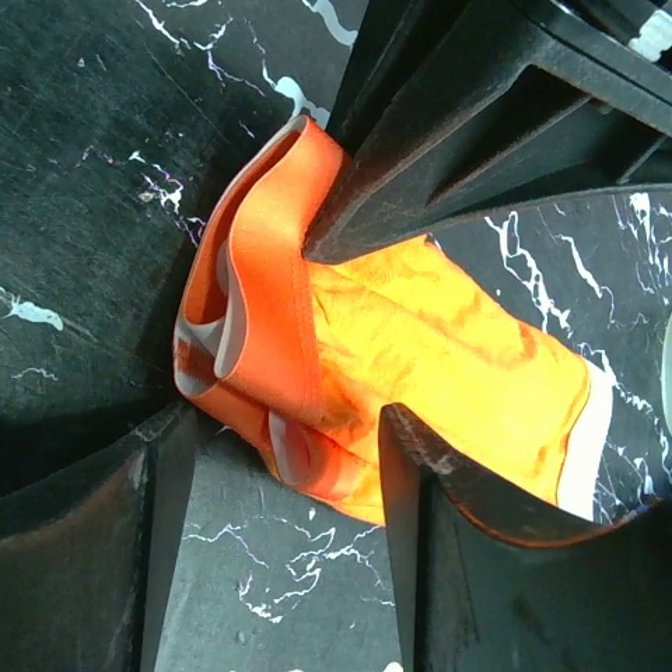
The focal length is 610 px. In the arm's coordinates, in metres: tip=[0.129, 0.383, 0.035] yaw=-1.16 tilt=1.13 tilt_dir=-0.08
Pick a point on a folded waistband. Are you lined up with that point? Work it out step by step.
Folded waistband: at (259, 322)
Spot straight below the gripper: (282, 414)
Error right in the picture ≈ -0.013 m
Error up in the picture ≈ 0.021 m
Picture right, in the arm's axes = (cos(yaw), sin(yaw)) = (cos(-1.16), sin(-1.16)) = (0.399, -0.917)
Picture up, in the arm's axes = (-sin(yaw), cos(yaw)) = (0.917, 0.399)
Move = error right × picture right + error up × picture up = -0.013 × (0.399, -0.917) + 0.021 × (0.917, 0.399) = (0.014, 0.020) m
Target = tip + move = (0.129, 0.383) + (0.014, 0.020) = (0.143, 0.403) m
Length of the move = √(0.014² + 0.020²) = 0.024 m
Lined up (within 0.02 m)? 0.024 ≥ 0.02, so no
